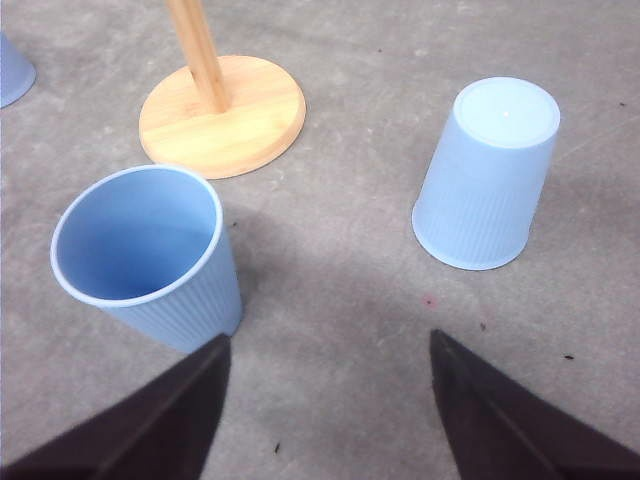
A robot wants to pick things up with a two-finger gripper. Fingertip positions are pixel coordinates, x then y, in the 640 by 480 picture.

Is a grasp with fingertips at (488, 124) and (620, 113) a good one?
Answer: No

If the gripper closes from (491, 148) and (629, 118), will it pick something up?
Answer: No

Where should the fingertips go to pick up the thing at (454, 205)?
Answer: [[421, 142], [565, 178]]

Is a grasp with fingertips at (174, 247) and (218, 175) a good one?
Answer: Yes

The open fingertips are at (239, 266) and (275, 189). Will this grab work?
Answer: No

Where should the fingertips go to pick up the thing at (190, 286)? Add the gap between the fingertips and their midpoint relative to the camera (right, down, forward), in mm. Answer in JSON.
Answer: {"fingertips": [[79, 306], [229, 207]], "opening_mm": 90, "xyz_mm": [-90, 8, 241]}

